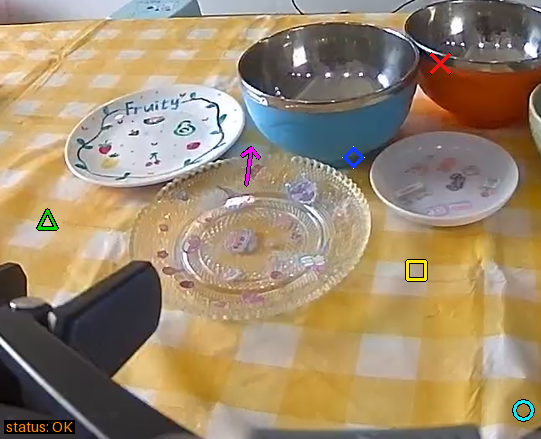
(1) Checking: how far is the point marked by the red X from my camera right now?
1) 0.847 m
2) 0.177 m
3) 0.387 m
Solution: 3
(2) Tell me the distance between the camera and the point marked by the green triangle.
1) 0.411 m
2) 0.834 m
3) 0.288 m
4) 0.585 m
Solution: 1
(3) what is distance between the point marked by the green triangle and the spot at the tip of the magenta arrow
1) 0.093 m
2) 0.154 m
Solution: 2
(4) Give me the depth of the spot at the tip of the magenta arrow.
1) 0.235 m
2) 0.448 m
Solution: 2
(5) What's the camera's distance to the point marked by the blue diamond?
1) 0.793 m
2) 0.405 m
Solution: 2
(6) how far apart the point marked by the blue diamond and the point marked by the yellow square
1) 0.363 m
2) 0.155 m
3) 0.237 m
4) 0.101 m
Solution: 4
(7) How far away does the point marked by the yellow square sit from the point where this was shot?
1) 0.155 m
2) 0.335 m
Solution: 2
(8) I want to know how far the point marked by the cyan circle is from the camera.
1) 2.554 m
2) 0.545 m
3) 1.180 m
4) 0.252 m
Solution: 4
